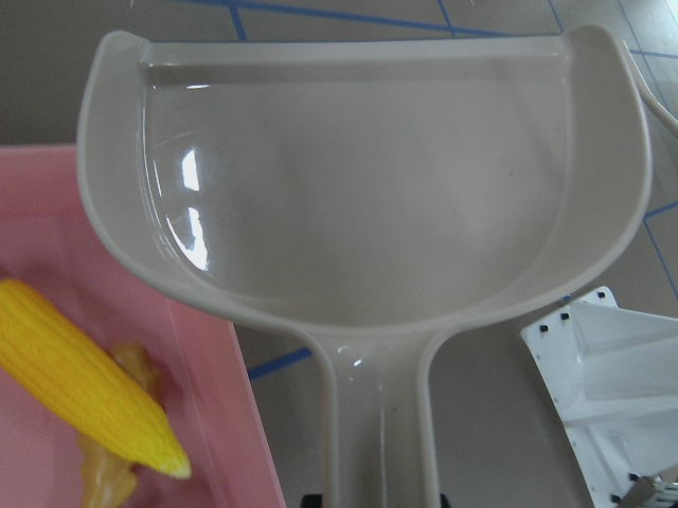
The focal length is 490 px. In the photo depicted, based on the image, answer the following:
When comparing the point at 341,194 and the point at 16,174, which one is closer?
the point at 341,194

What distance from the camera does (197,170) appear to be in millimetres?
221

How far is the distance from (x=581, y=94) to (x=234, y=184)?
16.8cm

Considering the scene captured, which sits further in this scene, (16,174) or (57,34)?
(57,34)

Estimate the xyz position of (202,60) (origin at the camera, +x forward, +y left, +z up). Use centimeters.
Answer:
(22.5, 6.2, 9.0)

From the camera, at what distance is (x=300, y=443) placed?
0.462 meters

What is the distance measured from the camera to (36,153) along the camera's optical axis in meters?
0.316

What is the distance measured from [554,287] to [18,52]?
47.4 cm

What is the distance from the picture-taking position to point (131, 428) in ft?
1.094

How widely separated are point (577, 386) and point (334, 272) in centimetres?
59.6

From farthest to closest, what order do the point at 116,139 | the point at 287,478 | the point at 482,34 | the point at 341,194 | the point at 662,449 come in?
the point at 482,34, the point at 662,449, the point at 287,478, the point at 341,194, the point at 116,139

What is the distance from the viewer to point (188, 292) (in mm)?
165

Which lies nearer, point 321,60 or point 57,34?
point 321,60

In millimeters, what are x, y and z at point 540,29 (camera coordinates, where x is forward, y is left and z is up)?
(995, -407, 462)

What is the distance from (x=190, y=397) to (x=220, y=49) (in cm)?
29.6

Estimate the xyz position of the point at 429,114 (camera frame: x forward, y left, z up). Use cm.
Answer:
(23.8, -4.3, 6.9)

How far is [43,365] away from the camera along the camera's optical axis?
1.071 feet

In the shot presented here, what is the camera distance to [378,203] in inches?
8.91

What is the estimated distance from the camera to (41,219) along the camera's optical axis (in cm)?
39.1

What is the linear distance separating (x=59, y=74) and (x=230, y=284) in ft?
1.170

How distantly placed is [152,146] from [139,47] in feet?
0.148

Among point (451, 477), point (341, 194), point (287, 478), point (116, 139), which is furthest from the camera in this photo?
point (451, 477)

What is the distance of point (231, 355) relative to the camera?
1.163ft
